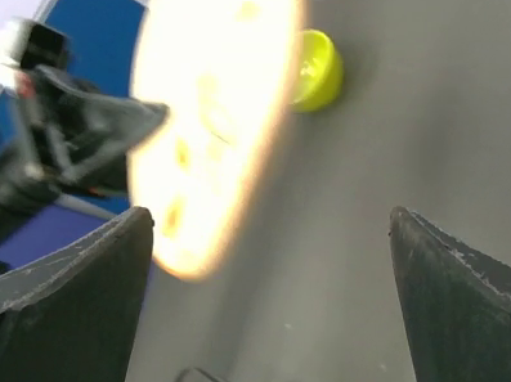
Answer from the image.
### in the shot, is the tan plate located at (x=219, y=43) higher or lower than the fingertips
In the shot, the tan plate located at (x=219, y=43) appears higher than the fingertips.

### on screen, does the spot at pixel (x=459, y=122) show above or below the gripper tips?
In the 2D image, the spot at pixel (x=459, y=122) is above the gripper tips.

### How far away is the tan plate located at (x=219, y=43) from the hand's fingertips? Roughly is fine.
I estimate 16 centimeters.

